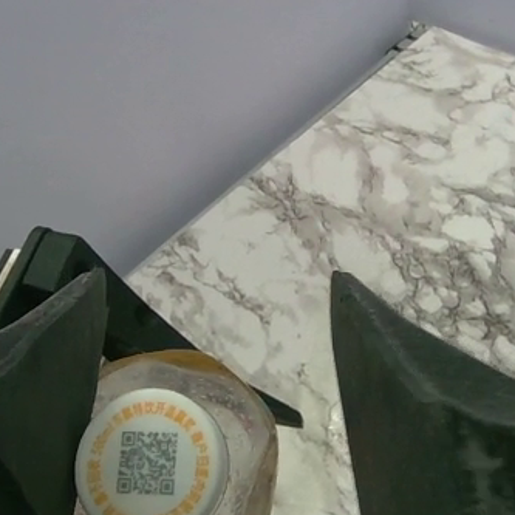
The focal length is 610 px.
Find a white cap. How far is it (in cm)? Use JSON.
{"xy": [152, 463], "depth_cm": 11.2}
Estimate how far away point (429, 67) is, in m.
0.830
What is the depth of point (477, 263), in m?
0.634
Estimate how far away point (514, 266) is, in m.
0.620
